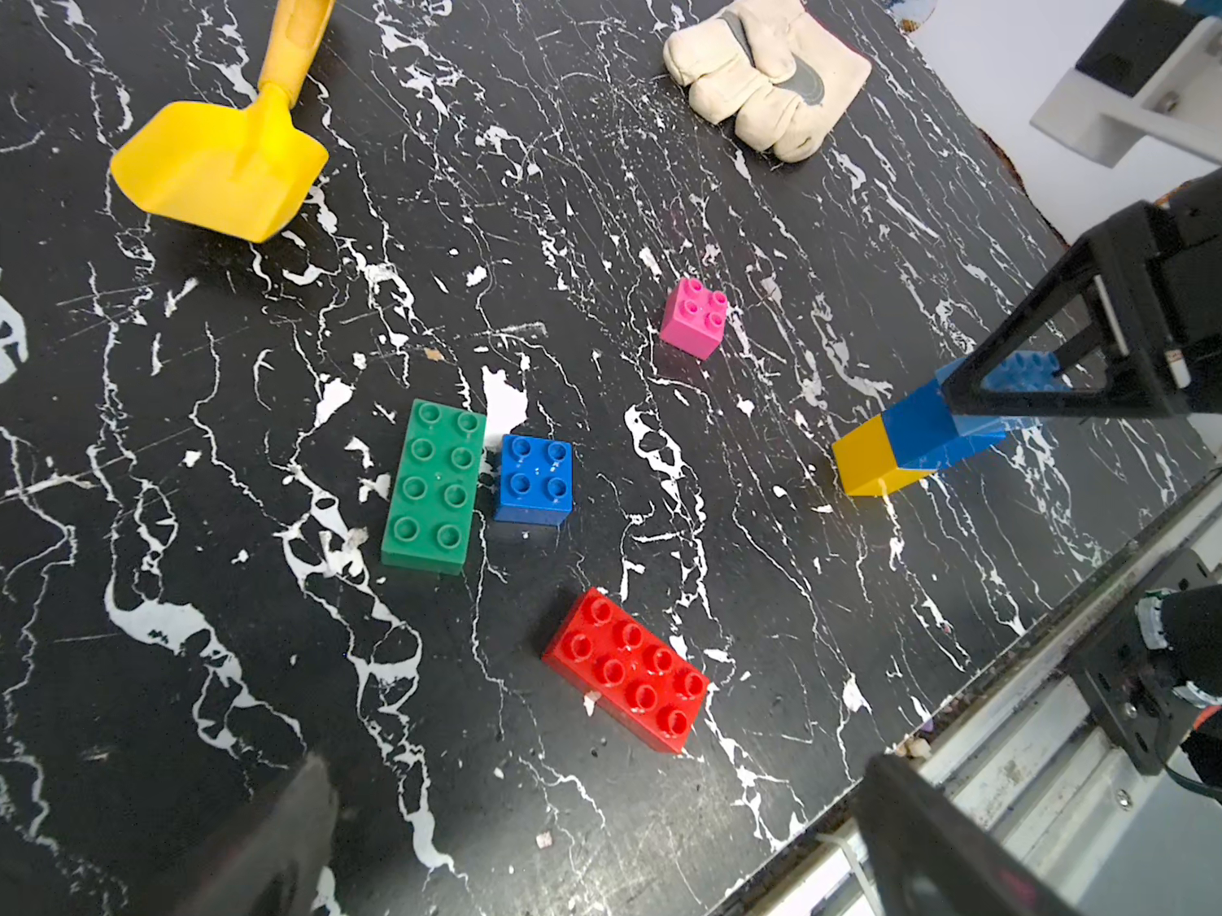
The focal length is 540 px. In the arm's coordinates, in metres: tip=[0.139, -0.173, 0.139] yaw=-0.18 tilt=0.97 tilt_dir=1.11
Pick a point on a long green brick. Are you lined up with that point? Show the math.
Long green brick: pixel (434, 487)
Spot straight below the gripper: (471, 769)
Gap right in the picture ≈ -0.028 m
Gap up in the picture ≈ 0.096 m
Picture right, in the arm's axes = (cos(yaw), sin(yaw)) = (cos(-0.18), sin(-0.18)) = (0.984, -0.179)
Picture up, in the arm's axes = (-sin(yaw), cos(yaw)) = (0.179, 0.984)
Move = gap right · picture right + gap up · picture up = -0.028 · (0.984, -0.179) + 0.096 · (0.179, 0.984) = (-0.010, 0.099) m
New position = tip + move = (0.139, -0.173) + (-0.010, 0.099) = (0.129, -0.074) m
Length of the move = √((-0.010)² + 0.099²) = 0.100 m
Lined up (within 0.02 m)? 0.100 ≥ 0.02, so no
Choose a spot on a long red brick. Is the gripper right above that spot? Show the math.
Long red brick: pixel (627, 666)
Spot straight below the gripper: (471, 769)
Gap right in the picture ≈ 0.056 m
Gap up in the picture ≈ 0.036 m
Picture right, in the arm's axes = (cos(yaw), sin(yaw)) = (cos(-0.18), sin(-0.18)) = (0.984, -0.179)
Picture up, in the arm's axes = (-sin(yaw), cos(yaw)) = (0.179, 0.984)
Move = gap right · picture right + gap up · picture up = 0.056 · (0.984, -0.179) + 0.036 · (0.179, 0.984) = (0.062, 0.025) m
New position = tip + move = (0.139, -0.173) + (0.062, 0.025) = (0.201, -0.148) m
Length of the move = √(0.062² + 0.025²) = 0.067 m
Lined up (within 0.02 m)? 0.067 ≥ 0.02, so no
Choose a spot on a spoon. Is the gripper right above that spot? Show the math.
Spoon: pixel (222, 167)
Spot straight below the gripper: (471, 769)
Gap right in the picture ≈ -0.138 m
Gap up in the picture ≈ 0.233 m
Picture right, in the arm's axes = (cos(yaw), sin(yaw)) = (cos(-0.18), sin(-0.18)) = (0.984, -0.179)
Picture up, in the arm's axes = (-sin(yaw), cos(yaw)) = (0.179, 0.984)
Move = gap right · picture right + gap up · picture up = -0.138 · (0.984, -0.179) + 0.233 · (0.179, 0.984) = (-0.094, 0.254) m
New position = tip + move = (0.139, -0.173) + (-0.094, 0.254) = (0.045, 0.081) m
Length of the move = √((-0.094)² + 0.254²) = 0.271 m
Lined up (within 0.02 m)? 0.271 ≥ 0.02, so no
